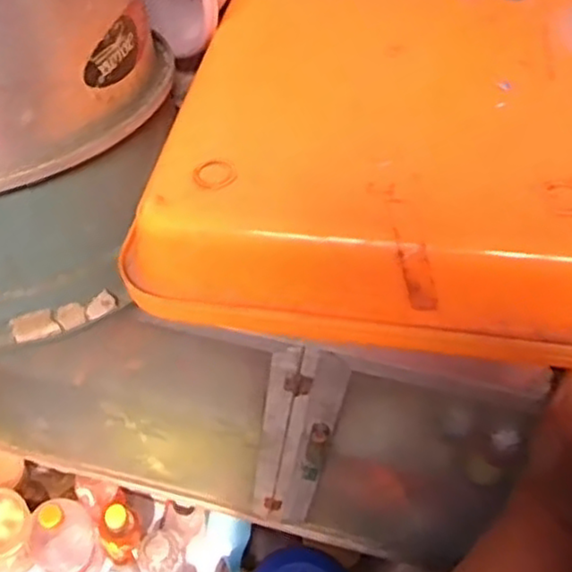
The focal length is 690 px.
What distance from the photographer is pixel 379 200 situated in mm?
333

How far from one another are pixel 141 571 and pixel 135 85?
0.855m

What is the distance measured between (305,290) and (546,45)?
0.687 ft

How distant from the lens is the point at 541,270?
0.313m

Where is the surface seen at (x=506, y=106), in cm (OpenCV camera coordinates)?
(11.5, -9.6, 37.0)

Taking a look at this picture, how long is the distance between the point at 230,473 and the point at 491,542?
0.269 meters

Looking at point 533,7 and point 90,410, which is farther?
point 90,410

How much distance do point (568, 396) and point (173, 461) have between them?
1.265ft

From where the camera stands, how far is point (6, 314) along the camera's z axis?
1.269 feet

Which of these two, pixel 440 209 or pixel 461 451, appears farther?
pixel 461 451

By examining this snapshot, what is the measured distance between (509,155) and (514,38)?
4.37 inches

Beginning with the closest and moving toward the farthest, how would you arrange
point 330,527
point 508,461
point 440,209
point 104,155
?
point 440,209 < point 104,155 < point 508,461 < point 330,527

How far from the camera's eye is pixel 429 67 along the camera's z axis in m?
0.399

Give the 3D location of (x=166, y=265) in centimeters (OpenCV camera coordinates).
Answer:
(-6.1, -1.1, 34.8)

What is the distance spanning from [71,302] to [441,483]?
333 mm

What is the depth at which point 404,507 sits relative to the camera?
618 millimetres

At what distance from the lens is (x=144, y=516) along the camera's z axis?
106.8cm

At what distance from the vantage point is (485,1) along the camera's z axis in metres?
0.444

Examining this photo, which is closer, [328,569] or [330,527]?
[330,527]

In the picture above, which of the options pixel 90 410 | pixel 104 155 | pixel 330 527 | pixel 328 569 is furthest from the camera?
pixel 328 569

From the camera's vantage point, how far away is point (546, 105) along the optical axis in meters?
0.369

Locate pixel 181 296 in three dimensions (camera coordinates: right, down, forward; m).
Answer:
(-0.054, 0.005, 0.353)

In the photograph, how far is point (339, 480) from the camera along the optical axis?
1.990 ft
